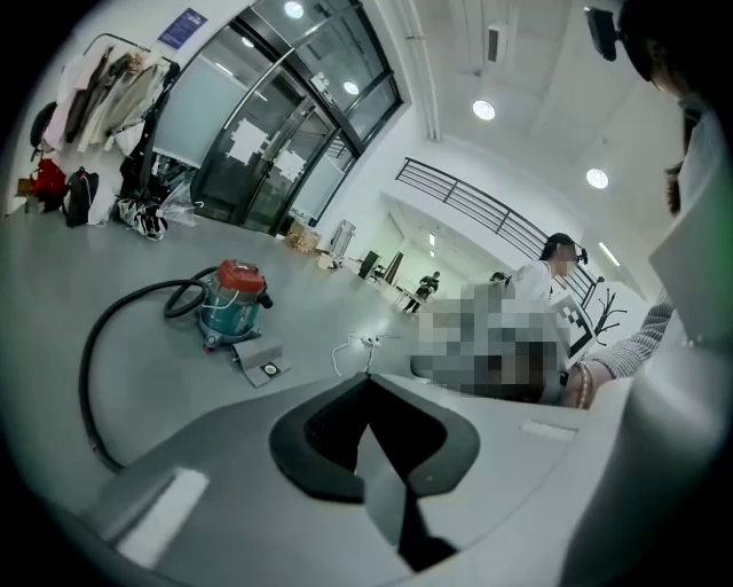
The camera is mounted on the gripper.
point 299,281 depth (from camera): 218.2 centimetres
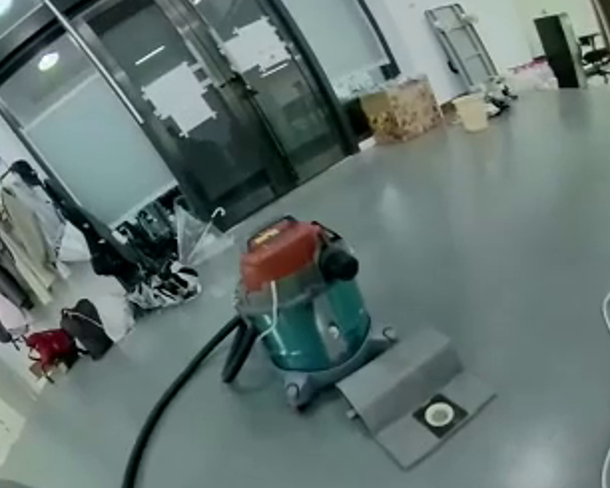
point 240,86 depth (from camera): 283.6 centimetres
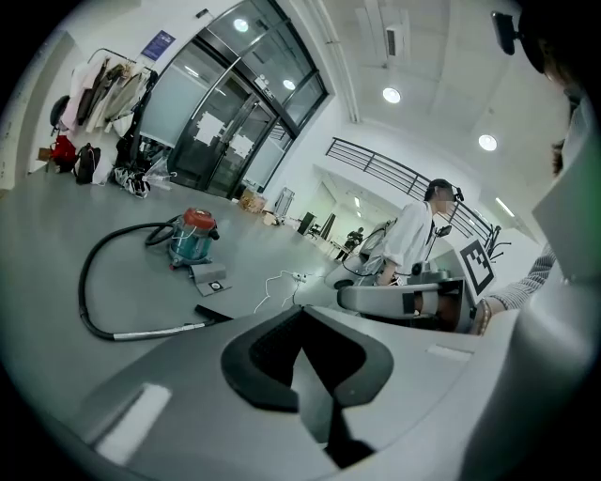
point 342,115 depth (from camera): 424.7 centimetres
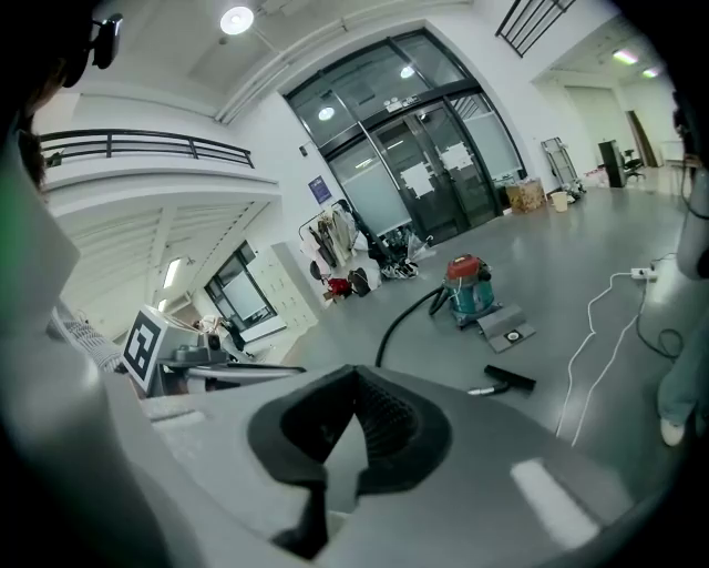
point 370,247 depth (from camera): 271.8 centimetres
